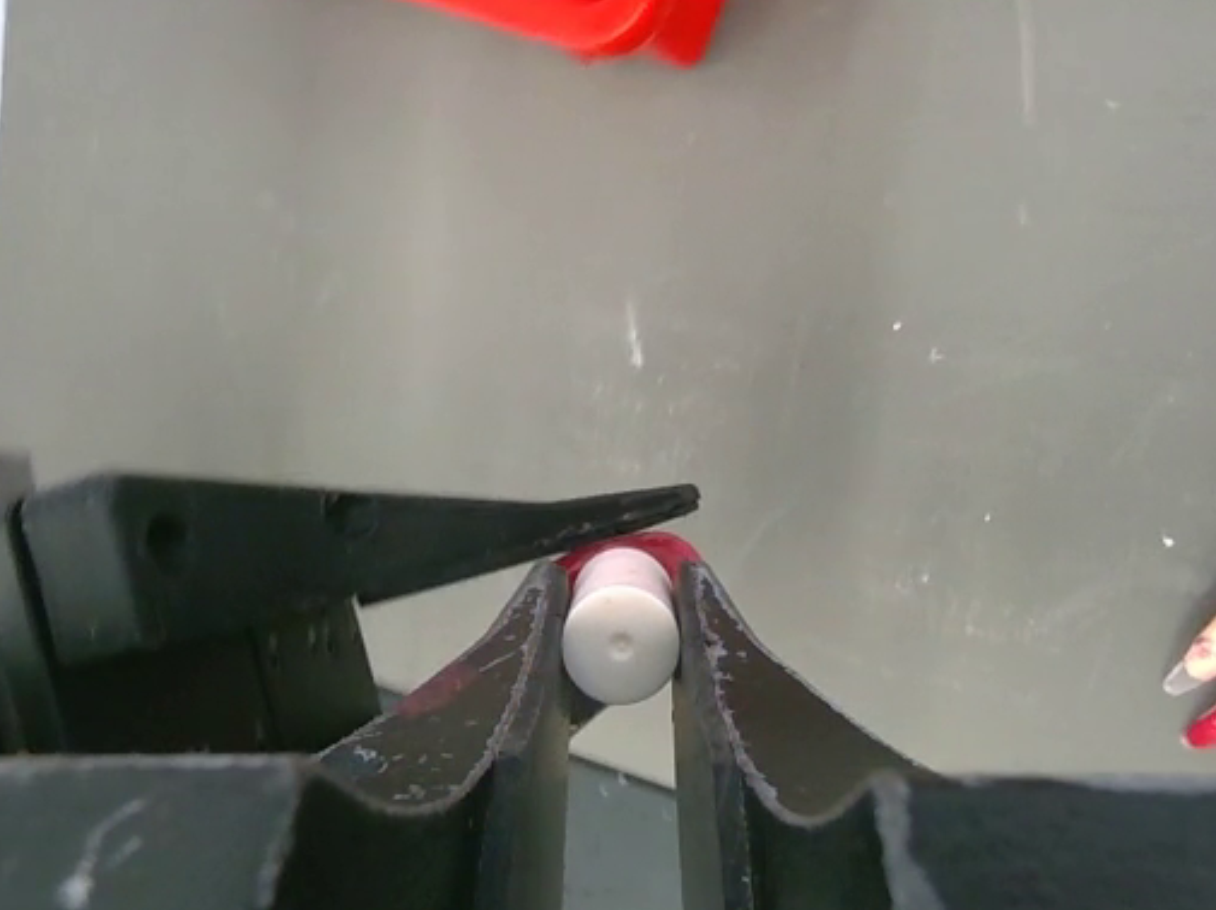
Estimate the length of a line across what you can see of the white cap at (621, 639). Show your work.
Real span ~ 2.3 cm
Opposite edges: (621, 550), (621, 704)
Span in the image = 704 - 550 = 154 px
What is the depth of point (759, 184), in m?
0.350
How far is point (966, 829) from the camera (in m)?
0.033
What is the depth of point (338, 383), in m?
0.444
